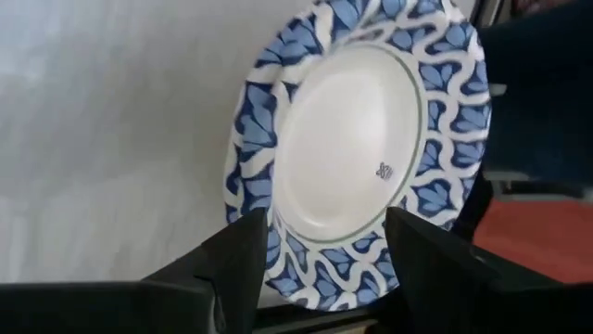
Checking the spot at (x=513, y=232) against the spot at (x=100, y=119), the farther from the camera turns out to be the spot at (x=513, y=232).
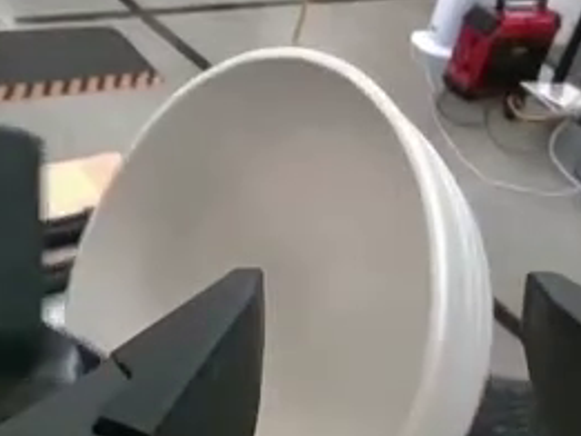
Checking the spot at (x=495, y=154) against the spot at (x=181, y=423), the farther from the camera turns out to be the spot at (x=495, y=154).
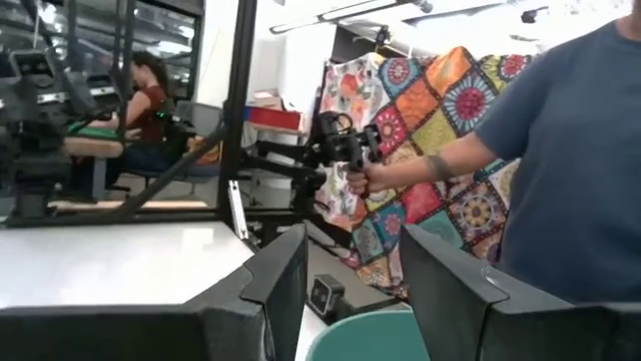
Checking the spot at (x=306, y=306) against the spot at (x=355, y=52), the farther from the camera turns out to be the spot at (x=355, y=52).
